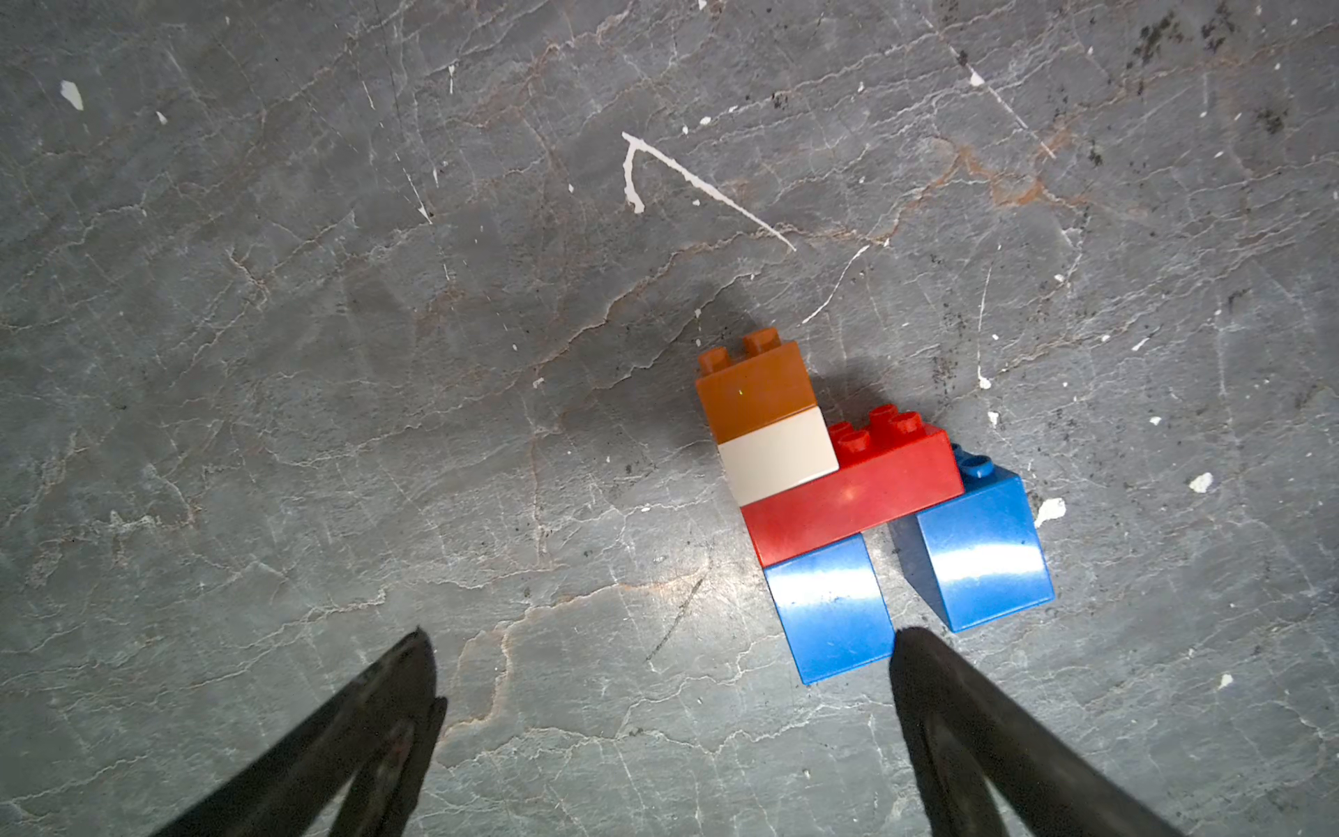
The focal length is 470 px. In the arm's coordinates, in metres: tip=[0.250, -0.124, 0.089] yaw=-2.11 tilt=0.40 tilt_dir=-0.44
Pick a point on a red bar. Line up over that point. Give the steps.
Red bar: at (899, 466)
Spot straight below the gripper: (678, 532)
Error right in the picture ≈ 0.065 m
Error up in the picture ≈ 0.030 m
Picture right, in the arm's axes = (cos(yaw), sin(yaw)) = (cos(-2.11), sin(-2.11)) = (-0.513, -0.858)
Picture up, in the arm's axes = (-sin(yaw), cos(yaw)) = (0.858, -0.513)
Move = error right * picture right + error up * picture up = 0.065 * (-0.513, -0.858) + 0.030 * (0.858, -0.513) = (-0.008, -0.071) m
Goal = tip + move = (0.250, -0.124) + (-0.008, -0.071) = (0.242, -0.195) m
Length of the move = sqrt((-0.008)^2 + (-0.071)^2) = 0.071 m
Lined up already (within 0.02 m)? 0.071 >= 0.02, so no
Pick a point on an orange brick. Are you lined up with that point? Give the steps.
Orange brick: at (755, 390)
Spot straight below the gripper: (678, 532)
Error right in the picture ≈ 0.023 m
Error up in the picture ≈ 0.051 m
Picture right, in the arm's axes = (cos(yaw), sin(yaw)) = (cos(-2.11), sin(-2.11)) = (-0.513, -0.858)
Picture up, in the arm's axes = (-sin(yaw), cos(yaw)) = (0.858, -0.513)
Move = error right * picture right + error up * picture up = 0.023 * (-0.513, -0.858) + 0.051 * (0.858, -0.513) = (0.032, -0.046) m
Goal = tip + move = (0.250, -0.124) + (0.032, -0.046) = (0.282, -0.170) m
Length of the move = sqrt(0.032^2 + (-0.046)^2) = 0.056 m
Lined up (within 0.02 m)? 0.056 >= 0.02, so no
